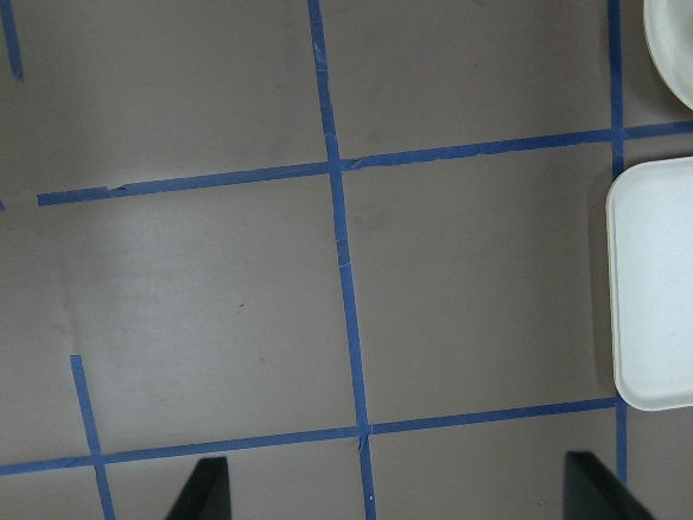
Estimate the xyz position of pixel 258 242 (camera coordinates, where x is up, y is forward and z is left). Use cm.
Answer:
(1.5, 47.2, 7.5)

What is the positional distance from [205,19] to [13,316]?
0.301m

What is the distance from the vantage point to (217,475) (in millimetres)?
135

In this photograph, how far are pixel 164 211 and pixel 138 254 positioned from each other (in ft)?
0.144

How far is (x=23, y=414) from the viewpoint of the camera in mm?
498

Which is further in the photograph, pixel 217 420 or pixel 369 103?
pixel 217 420

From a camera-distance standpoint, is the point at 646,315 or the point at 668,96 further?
the point at 646,315

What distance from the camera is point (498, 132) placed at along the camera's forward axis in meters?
0.457

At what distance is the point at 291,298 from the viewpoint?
1.580 feet

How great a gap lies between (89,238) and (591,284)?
1.423 ft

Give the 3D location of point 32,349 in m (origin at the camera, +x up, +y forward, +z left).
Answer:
(-0.079, 0.487, 0.276)

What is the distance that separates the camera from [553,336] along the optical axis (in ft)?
1.605

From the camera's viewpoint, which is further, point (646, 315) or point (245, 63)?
point (646, 315)

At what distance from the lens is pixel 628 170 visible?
0.456m

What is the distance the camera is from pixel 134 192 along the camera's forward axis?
0.464 metres

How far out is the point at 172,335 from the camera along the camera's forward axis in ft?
1.595

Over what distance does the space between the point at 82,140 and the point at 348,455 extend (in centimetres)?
35.7

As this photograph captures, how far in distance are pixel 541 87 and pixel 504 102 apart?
0.105 ft

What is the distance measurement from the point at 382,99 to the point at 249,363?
0.837 ft

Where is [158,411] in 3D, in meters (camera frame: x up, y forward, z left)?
(-0.137, 0.499, 0.170)

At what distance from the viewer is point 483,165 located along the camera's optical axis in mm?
462
